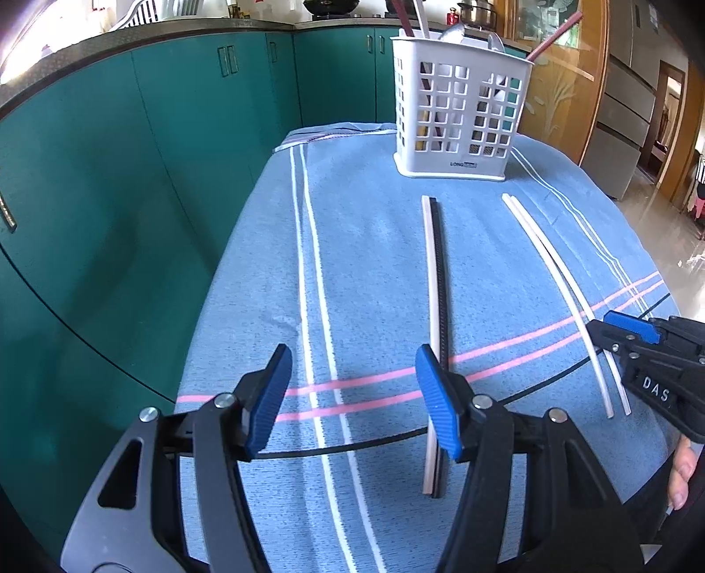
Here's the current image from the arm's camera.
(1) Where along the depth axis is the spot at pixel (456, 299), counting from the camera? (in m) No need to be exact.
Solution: 0.18
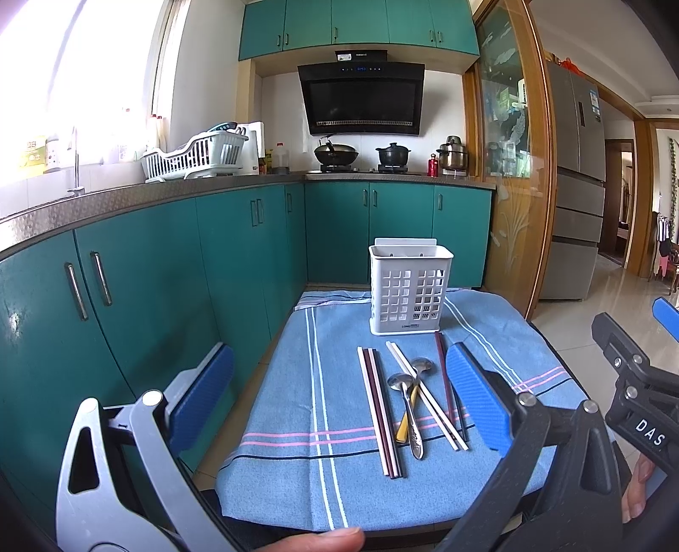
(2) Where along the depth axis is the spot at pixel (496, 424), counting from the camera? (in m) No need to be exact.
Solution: 0.07
